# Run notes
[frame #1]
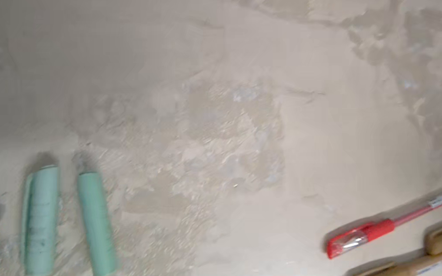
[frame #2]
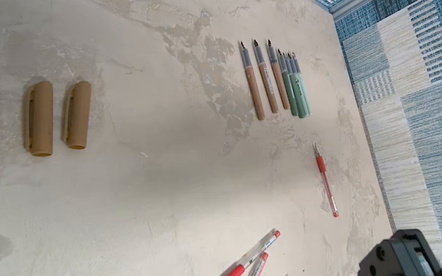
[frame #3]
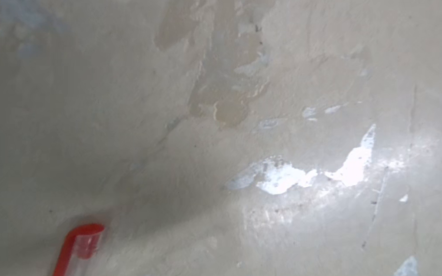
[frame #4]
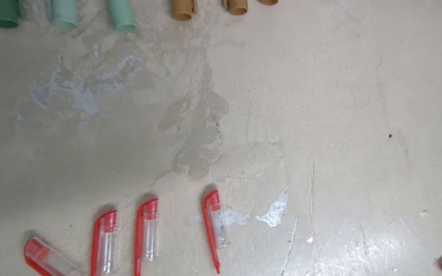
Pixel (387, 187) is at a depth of 22 cm.
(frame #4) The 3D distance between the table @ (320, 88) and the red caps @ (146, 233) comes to 16 cm.
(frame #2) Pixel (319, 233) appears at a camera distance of 49 cm.
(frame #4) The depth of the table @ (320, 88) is 22 cm.
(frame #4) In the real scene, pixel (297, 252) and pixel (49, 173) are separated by 17 cm, point to point.
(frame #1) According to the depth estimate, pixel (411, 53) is 26 cm from the camera.
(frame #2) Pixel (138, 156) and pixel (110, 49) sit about 11 cm from each other.
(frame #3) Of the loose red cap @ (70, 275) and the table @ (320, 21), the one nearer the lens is the table.
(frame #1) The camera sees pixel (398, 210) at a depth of 24 cm.
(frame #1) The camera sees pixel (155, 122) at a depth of 21 cm.
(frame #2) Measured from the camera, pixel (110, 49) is 33 cm away.
